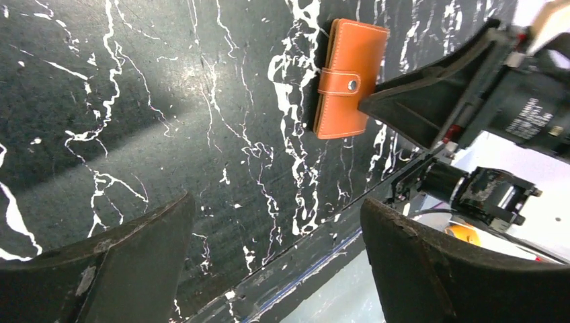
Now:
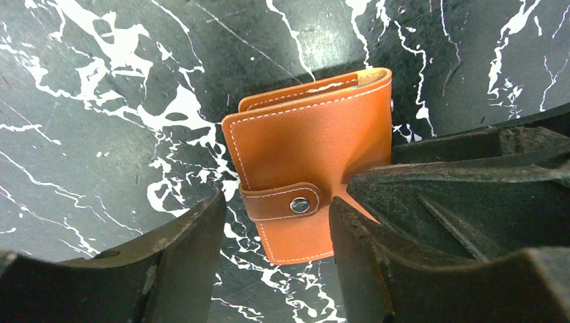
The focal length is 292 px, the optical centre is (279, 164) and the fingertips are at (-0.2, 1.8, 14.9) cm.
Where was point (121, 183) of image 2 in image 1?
[262, 47]
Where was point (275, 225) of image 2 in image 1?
[335, 99]
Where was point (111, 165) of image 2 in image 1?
[264, 30]
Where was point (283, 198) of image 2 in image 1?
[349, 78]
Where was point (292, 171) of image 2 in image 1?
[354, 63]
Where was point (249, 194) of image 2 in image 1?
[334, 71]
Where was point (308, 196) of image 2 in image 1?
[357, 80]
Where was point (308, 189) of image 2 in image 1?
[358, 76]
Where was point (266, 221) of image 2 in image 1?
[333, 95]
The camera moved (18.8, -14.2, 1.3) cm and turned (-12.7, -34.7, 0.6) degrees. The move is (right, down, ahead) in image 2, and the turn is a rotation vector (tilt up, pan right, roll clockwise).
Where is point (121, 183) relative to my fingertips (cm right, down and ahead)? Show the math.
In image 1: (262, 47)
Lens distortion: small
With the camera's turn undone = (262, 47) rotated by (12.7, 34.7, -0.6) degrees = (468, -71)
Parallax in x = 468 − 121 = 347 px
Pixels from centre = 468 − 279 = 189 px
Depth = (focal length × move right − pixels from centre × move ahead) / parallax = (292 × 18.8 − 189 × 1.3) / 347 = (5489.6 − 245.7) / 347 = 5243.9 / 347 = 15.1 cm
Right of the camera = (x − centre x) × depth / focal length = (121 − 279) × 15.1 / 292 = -8.2 cm
Down from the camera = (y − centre y) × depth / focal length = (183 − 164) × 15.1 / 292 = 1.0 cm
Offset = (right, down, depth) − fingertips = (-8.2, 1.0, 15.1) − (-0.2, 1.8, 14.9) = (-8.0, -0.8, 0.2) cm
Between the fingers? no
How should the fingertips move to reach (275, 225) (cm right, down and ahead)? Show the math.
In image 1: (335, 99)
Lens distortion: small
With the camera's turn undone = (335, 99) rotated by (12.7, 34.7, -0.6) degrees = (598, -24)
Parallax in x = 598 − 275 = 323 px
Pixels from centre = 598 − 279 = 319 px
Depth = (focal length × move right − pixels from centre × move ahead) / parallax = (292 × 18.8 − 319 × 1.3) / 323 = (5489.6 − 414.7) / 323 = 5074.9 / 323 = 15.7 cm
Right of the camera = (x − centre x) × depth / focal length = (275 − 279) × 15.7 / 292 = -0.2 cm
Down from the camera = (y − centre y) × depth / focal length = (225 − 164) × 15.7 / 292 = 3.3 cm
Offset = (right, down, depth) − fingertips = (-0.2, 3.3, 15.7) − (-0.2, 1.8, 14.9) = (0.0, 1.5, 0.8) cm
Between the fingers? maybe
